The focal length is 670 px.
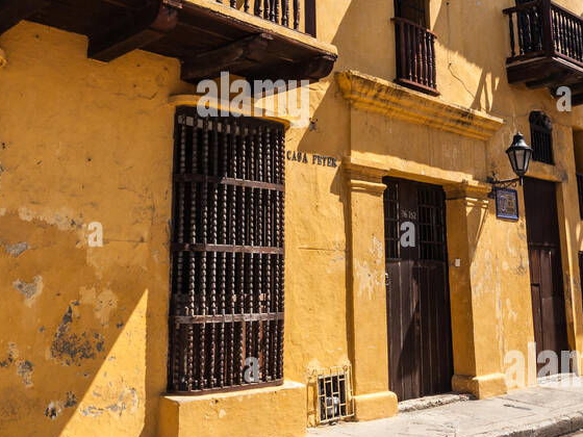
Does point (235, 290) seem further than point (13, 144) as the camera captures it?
Yes

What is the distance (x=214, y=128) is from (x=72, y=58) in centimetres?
157

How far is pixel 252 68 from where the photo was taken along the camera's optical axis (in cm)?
632

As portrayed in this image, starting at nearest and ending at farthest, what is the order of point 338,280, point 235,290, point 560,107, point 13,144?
point 13,144 → point 235,290 → point 338,280 → point 560,107

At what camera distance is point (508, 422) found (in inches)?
300

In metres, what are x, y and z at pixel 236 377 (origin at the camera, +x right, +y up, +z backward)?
(-0.52, -1.45, -6.35)

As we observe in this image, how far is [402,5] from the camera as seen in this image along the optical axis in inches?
366

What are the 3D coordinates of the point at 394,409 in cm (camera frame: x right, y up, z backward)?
(115, -215, -797)

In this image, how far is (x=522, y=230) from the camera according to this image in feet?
34.0

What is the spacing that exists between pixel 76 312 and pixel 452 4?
718 cm

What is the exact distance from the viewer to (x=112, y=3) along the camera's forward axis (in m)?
4.81

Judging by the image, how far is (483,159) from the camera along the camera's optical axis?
9.89 meters

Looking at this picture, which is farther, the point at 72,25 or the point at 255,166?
the point at 255,166

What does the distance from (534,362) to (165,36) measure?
770 centimetres

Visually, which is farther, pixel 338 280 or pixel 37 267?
pixel 338 280

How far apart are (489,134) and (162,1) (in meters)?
6.48

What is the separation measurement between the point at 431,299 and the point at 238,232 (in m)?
3.63

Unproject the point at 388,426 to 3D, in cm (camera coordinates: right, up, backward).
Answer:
(102, -218, -743)

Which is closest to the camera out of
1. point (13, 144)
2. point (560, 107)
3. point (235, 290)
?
point (13, 144)

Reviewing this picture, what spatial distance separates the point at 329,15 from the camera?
7.78m

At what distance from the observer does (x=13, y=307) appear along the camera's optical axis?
4.96 metres

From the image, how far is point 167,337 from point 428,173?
4.40 m

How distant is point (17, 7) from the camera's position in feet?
14.7
